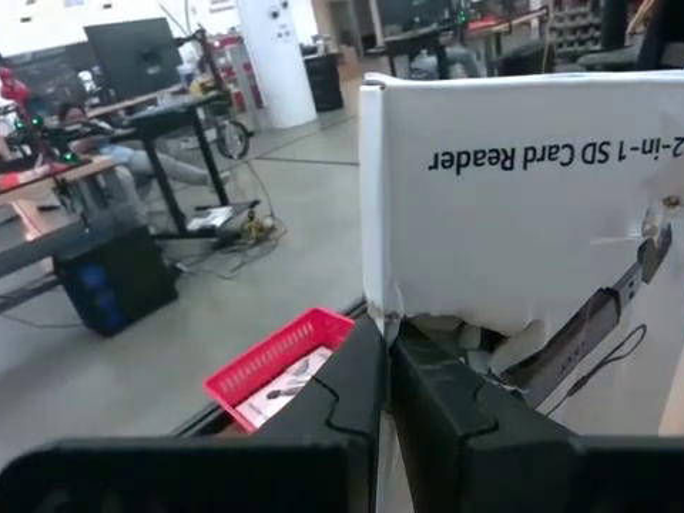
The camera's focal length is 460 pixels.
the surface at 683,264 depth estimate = 0.12 meters
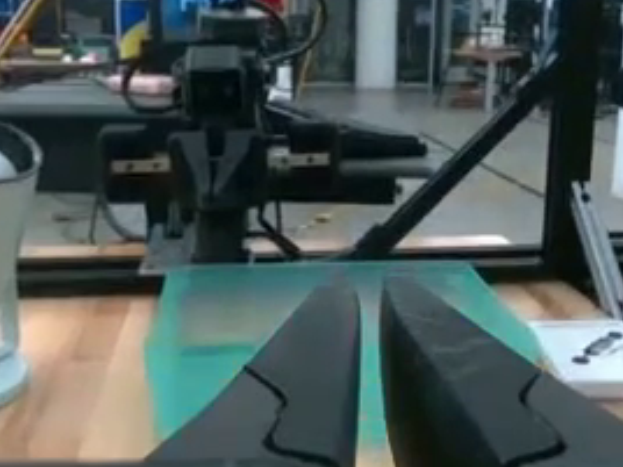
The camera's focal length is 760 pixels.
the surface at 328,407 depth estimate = 0.07 meters
